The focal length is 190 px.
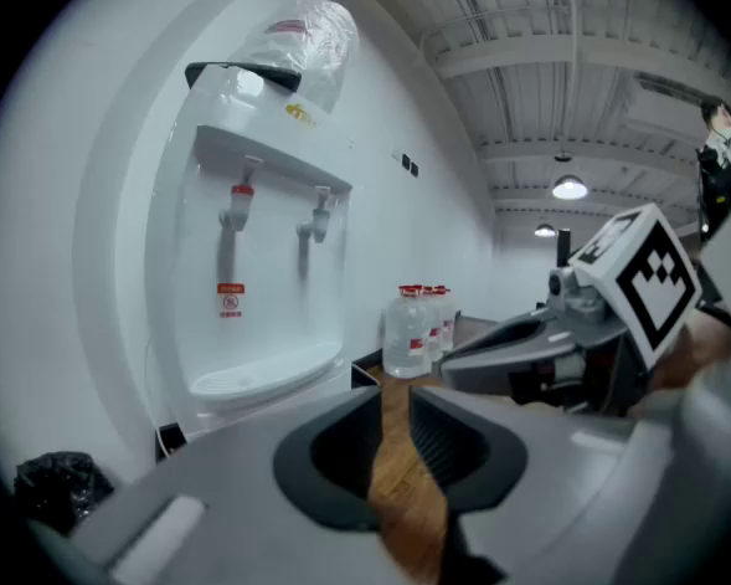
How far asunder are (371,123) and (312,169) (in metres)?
0.962

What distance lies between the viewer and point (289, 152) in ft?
0.655

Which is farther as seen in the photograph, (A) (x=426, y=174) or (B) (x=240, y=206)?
(A) (x=426, y=174)

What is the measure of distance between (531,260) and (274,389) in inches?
204.36

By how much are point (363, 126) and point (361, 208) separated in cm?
46.1

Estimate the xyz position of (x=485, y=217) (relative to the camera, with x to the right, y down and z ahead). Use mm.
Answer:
(2277, -1447, 3024)

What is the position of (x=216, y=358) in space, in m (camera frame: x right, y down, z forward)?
(-0.186, 0.080, 0.193)

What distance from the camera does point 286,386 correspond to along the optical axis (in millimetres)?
223

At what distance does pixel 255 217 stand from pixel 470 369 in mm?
279

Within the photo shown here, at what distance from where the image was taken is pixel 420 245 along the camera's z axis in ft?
4.329

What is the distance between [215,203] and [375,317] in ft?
3.038

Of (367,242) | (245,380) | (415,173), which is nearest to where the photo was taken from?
(245,380)

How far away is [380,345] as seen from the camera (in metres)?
1.094

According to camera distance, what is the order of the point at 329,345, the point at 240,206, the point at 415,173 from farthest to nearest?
the point at 415,173 > the point at 329,345 > the point at 240,206

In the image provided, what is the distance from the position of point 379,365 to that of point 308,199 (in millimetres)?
990

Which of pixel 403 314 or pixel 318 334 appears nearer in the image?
pixel 318 334

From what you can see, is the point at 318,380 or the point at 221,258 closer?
the point at 221,258

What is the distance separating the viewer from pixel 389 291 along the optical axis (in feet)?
3.617

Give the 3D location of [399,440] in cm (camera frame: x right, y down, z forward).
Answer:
(10.5, 49.9, 52.3)

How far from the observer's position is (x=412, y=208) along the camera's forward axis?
1.197 metres

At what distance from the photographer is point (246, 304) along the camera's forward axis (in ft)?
0.734

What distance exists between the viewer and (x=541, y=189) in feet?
9.146

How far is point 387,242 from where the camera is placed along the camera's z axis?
1.049 metres
